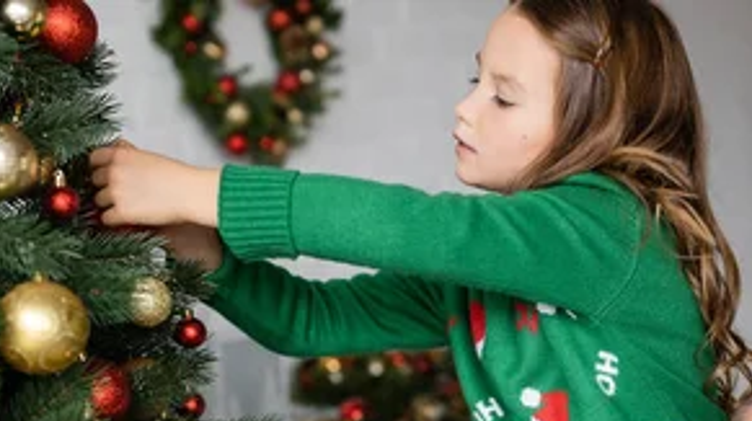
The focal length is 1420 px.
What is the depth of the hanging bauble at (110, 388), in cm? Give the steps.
Edges: (110, 363), (110, 420)
Actual span ~ 3.9 cm
Span in the image = 420 - 363 = 57 px
Distance = focal length * actual span / span in the image = 1420 * 3.9 / 57 = 97.2 cm
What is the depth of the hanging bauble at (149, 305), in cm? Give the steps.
Edges: (150, 276), (150, 328)
Actual span ~ 3.6 cm
Span in the image = 328 - 276 = 52 px
Distance = focal length * actual span / span in the image = 1420 * 3.6 / 52 = 98.3 cm
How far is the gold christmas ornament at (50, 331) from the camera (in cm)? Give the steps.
Edges: (41, 276), (41, 375)
Actual span ~ 6.1 cm
Span in the image = 375 - 276 = 99 px
Distance = focal length * actual span / span in the image = 1420 * 6.1 / 99 = 87.5 cm
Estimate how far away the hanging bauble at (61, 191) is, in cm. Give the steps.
Edges: (62, 169), (62, 218)
Actual span ~ 3.3 cm
Span in the image = 218 - 169 = 49 px
Distance = focal length * actual span / span in the image = 1420 * 3.3 / 49 = 95.6 cm
